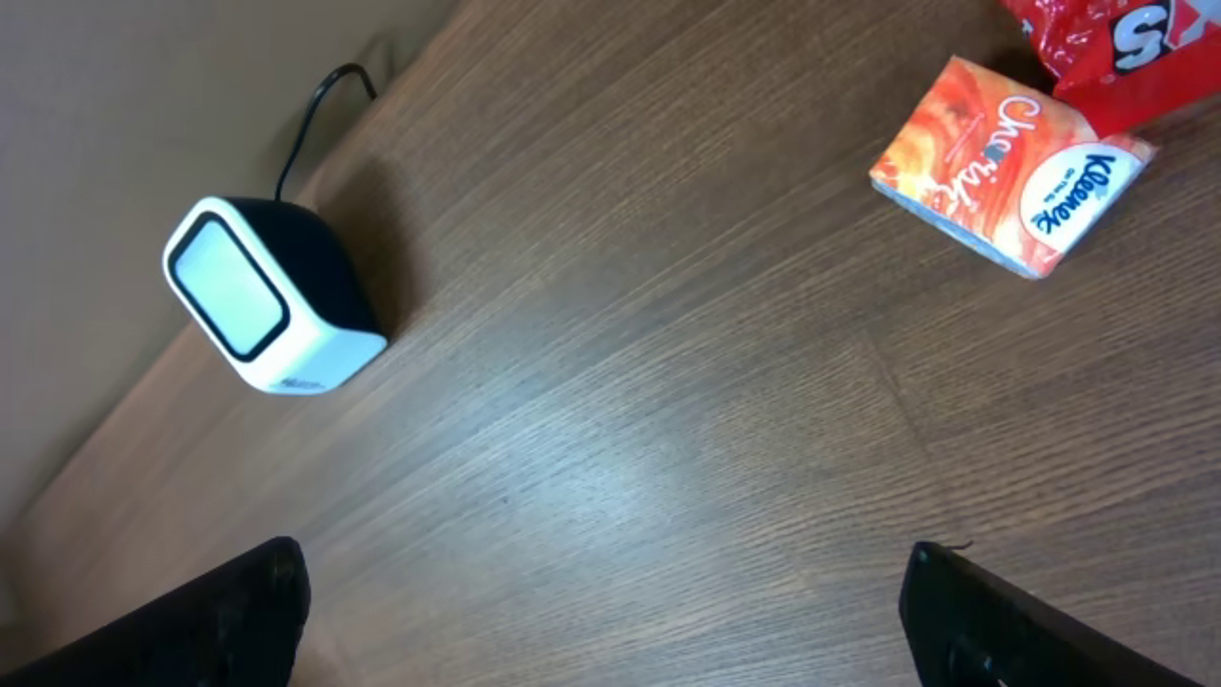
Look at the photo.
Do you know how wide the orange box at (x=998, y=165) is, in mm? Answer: A gripper closing on the orange box at (x=998, y=165) needs an opening of about 71mm.
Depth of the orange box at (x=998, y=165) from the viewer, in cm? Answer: In camera coordinates, the orange box at (x=998, y=165) has a depth of 21.7cm.
